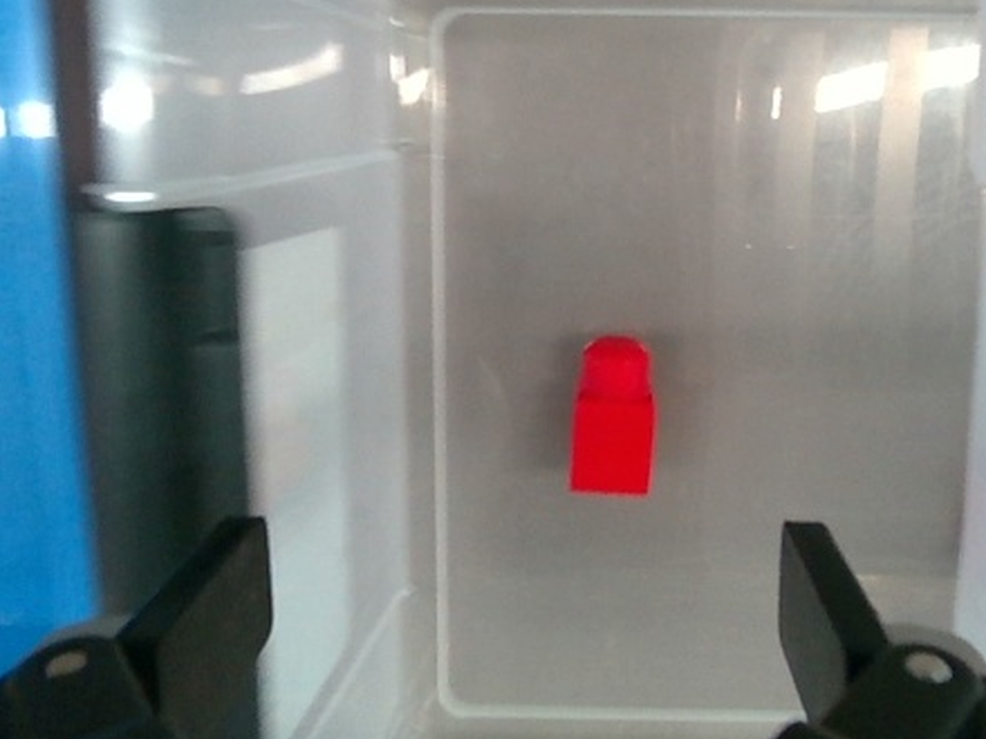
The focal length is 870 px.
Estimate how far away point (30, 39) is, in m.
0.322
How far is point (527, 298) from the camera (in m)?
0.360
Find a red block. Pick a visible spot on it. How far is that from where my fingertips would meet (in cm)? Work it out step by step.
Where the fingertips would meet: at (523, 572), depth: about 16.4 cm
Red block: at (612, 424), depth: about 32.8 cm
Forward = object depth - fingertip depth = 32.8 - 16.4 = 16.4 cm
Right of the fingertips: about 2.3 cm
Down from the fingertips: about 0.6 cm
Distance = sqrt(forward^2 + right^2 + down^2) = sqrt(16.4^2 + 2.3^2 + 0.6^2) = 16.6 cm
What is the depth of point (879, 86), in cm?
34.4
